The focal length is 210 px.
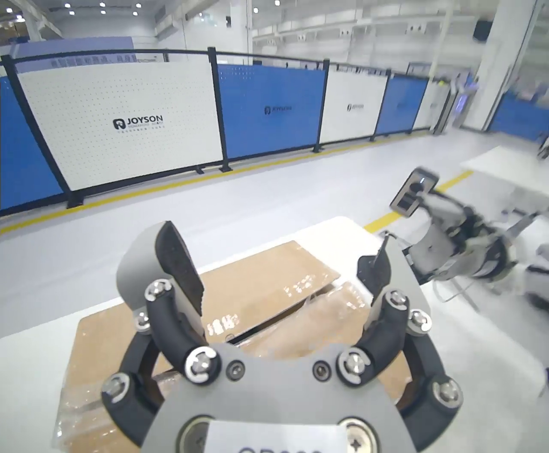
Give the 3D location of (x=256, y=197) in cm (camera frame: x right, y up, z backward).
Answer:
(-22.8, 28.8, -202.7)

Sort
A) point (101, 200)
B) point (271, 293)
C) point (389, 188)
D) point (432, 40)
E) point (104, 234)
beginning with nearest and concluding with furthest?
point (271, 293) < point (104, 234) < point (101, 200) < point (389, 188) < point (432, 40)

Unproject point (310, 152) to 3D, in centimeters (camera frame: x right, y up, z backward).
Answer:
(46.9, 111.7, -307.7)

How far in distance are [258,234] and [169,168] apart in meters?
1.335

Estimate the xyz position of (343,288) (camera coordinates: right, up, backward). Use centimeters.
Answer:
(8.5, -8.2, -27.4)

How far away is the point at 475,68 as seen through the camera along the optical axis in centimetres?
380.8

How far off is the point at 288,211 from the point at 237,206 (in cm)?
46.5

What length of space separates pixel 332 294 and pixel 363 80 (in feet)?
11.746

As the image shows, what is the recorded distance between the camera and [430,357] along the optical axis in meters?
0.069

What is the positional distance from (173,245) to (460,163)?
163.44 inches

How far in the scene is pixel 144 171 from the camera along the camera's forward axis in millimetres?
2024

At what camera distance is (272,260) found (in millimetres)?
316

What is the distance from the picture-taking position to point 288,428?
0.047 m

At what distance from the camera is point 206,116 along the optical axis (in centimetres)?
206.9

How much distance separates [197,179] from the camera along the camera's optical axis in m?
2.280

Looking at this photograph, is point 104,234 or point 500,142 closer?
point 104,234

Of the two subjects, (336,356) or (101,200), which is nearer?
(336,356)

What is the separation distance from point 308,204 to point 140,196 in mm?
1642

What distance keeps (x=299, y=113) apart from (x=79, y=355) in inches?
115.43

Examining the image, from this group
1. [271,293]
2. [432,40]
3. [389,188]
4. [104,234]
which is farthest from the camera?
[432,40]

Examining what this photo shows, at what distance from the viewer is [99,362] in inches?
7.71

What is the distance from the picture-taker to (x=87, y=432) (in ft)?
0.500

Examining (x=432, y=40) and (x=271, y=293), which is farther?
(x=432, y=40)
